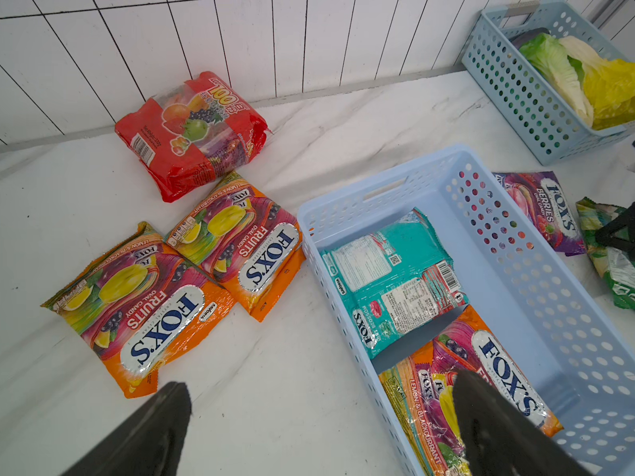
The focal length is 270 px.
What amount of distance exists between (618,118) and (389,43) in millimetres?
396

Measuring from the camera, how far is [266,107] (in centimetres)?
45.6

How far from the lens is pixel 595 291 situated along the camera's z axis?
1.285 feet

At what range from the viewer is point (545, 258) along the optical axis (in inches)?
12.32

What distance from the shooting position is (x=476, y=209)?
1.229 feet

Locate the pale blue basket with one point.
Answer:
[385,188]

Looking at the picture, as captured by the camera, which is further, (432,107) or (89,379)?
(432,107)

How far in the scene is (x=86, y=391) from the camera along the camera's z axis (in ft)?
0.882

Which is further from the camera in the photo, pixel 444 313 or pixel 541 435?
pixel 444 313

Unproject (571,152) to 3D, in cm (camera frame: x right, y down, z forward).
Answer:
(40.2, -12.8, 44.7)

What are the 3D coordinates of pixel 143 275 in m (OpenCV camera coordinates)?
(-0.200, 0.040, 0.295)

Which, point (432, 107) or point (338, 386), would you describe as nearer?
point (338, 386)

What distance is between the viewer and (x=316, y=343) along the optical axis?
12.60 inches

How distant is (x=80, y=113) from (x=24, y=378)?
332 mm

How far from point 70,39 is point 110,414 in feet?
1.339

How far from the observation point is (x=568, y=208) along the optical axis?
1.377 feet

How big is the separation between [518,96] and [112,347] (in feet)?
2.245

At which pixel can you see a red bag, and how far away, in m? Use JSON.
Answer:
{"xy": [193, 131], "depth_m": 0.341}

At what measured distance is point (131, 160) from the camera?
1.241 ft
